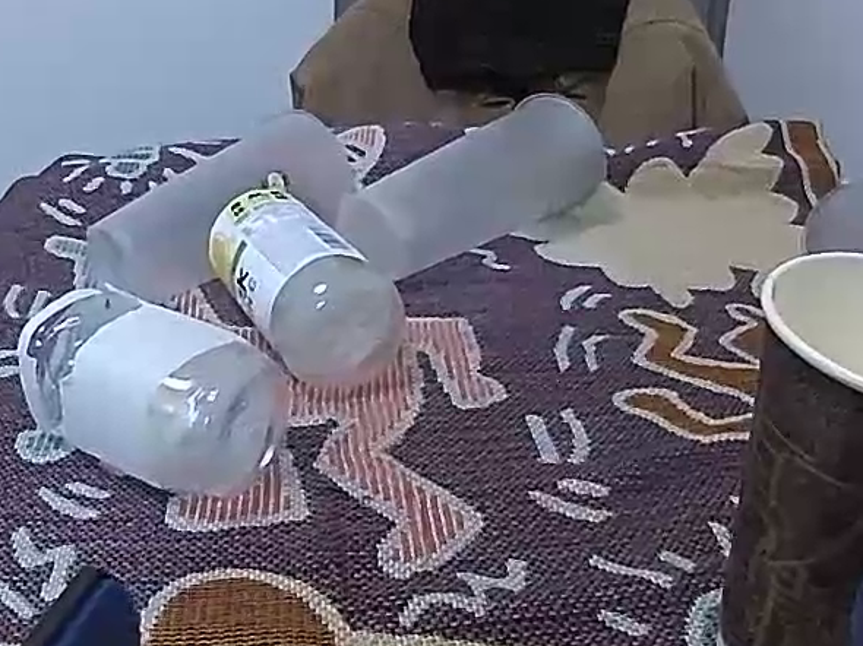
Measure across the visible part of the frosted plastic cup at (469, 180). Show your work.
Physical size ≈ 7.1 cm
Edge pixels: (449, 143), (499, 235)
Apparent size = √((499 - 449)² + (235 - 143)²) = 105 px
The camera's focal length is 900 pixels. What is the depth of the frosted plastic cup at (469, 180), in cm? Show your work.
Distance = focal length × physical size / apparent size = 900 × 7.1 / 105 = 60.9 cm
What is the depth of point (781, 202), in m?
0.702
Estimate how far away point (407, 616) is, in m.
0.303
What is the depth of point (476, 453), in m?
0.396
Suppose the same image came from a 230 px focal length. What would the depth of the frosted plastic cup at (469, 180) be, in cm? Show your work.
Distance = focal length × physical size / apparent size = 230 × 7.1 / 105 = 15.6 cm
